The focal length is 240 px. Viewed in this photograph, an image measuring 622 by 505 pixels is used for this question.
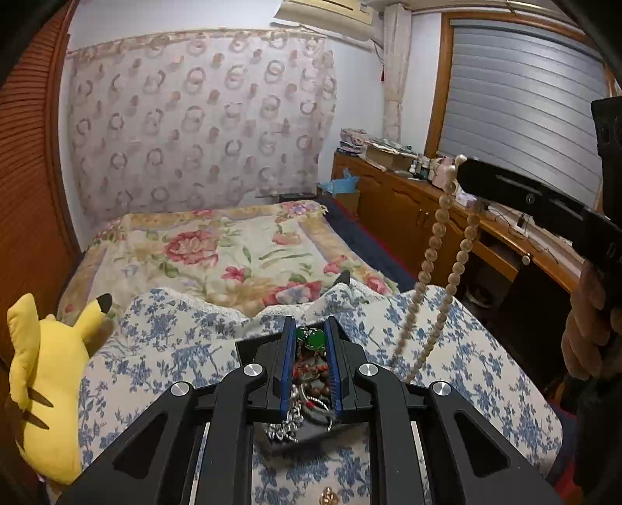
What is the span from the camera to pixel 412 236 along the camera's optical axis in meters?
1.534

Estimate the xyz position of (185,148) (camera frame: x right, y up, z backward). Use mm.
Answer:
(-978, 905, -1532)

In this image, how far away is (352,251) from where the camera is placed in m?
1.103

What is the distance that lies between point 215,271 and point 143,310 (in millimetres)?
340

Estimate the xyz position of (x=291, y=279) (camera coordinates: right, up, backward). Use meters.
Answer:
(-0.068, -0.056, -0.866)

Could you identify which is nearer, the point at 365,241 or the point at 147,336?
the point at 147,336

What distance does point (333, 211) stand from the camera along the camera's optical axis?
1413 mm

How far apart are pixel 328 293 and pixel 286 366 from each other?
608mm

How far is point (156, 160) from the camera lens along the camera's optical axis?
4.772 ft

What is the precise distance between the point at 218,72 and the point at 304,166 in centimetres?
116.0

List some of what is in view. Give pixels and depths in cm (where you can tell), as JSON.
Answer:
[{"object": "black jewelry tray", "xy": [248, 349], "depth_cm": 25.1}, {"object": "pearl necklace", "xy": [435, 248]}]

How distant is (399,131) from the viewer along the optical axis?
5.969 feet

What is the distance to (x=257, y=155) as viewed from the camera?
1.842 meters

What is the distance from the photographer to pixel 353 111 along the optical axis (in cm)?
194.0

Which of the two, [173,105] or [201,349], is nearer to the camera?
[201,349]

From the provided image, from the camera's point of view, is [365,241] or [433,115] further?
[433,115]

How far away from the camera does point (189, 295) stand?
698 mm

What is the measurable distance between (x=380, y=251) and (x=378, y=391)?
109.7 centimetres
